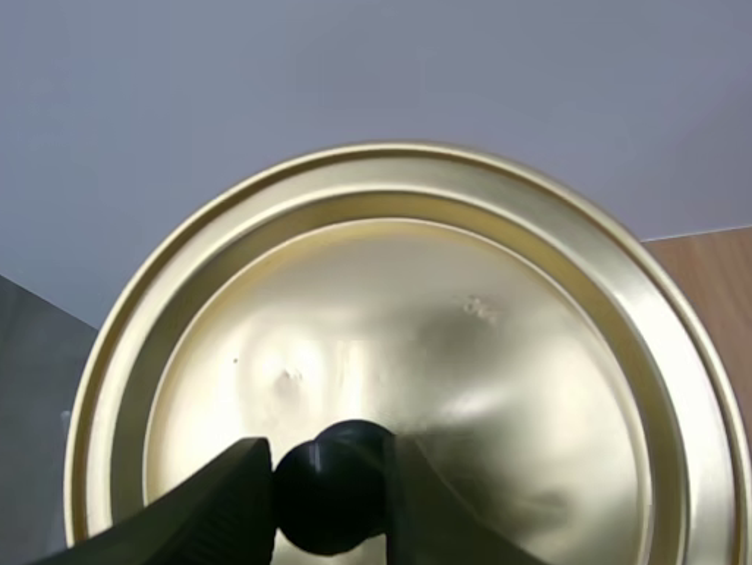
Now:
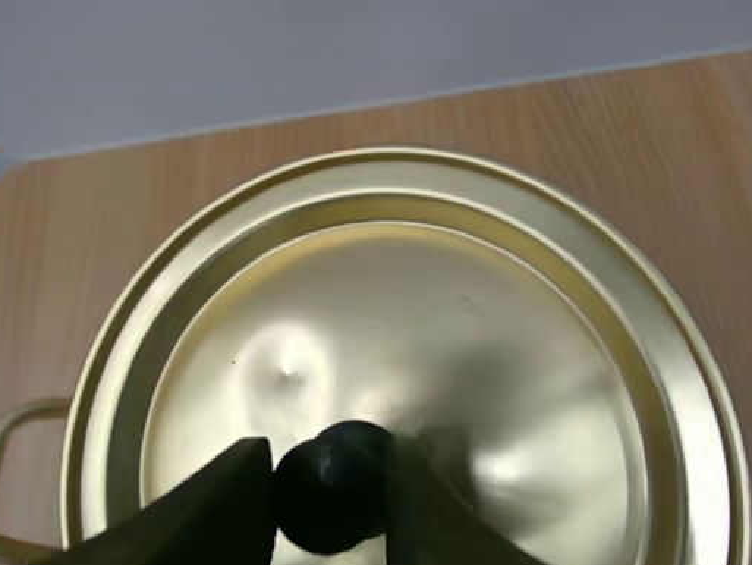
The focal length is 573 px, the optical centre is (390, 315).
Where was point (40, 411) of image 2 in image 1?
hidden
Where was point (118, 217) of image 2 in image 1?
hidden
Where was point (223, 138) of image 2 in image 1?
hidden
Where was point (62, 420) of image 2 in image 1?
hidden
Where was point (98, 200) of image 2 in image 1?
hidden
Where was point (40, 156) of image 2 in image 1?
hidden
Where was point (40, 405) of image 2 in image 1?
hidden
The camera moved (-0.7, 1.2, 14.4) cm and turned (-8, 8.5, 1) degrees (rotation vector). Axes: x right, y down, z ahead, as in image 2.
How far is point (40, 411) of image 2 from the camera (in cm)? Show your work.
In image 1: hidden, so can't triangulate
Depth by eye ~ 27.5 cm
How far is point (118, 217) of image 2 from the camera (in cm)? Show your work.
In image 1: hidden, so can't triangulate
Depth by eye ~ 31.0 cm
